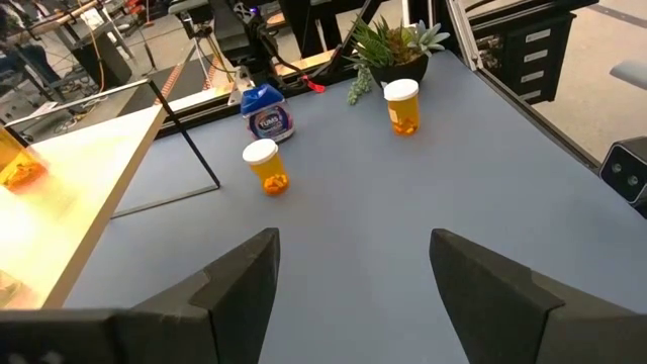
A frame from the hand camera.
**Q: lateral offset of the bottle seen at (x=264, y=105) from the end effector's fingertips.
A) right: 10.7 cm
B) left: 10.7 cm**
B) left: 10.7 cm

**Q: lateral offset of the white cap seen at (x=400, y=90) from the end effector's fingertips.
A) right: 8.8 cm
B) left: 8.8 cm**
A) right: 8.8 cm

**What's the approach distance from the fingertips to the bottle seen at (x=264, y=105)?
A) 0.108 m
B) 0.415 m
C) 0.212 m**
B) 0.415 m

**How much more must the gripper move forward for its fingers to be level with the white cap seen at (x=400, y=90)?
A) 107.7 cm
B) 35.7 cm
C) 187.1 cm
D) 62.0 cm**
B) 35.7 cm

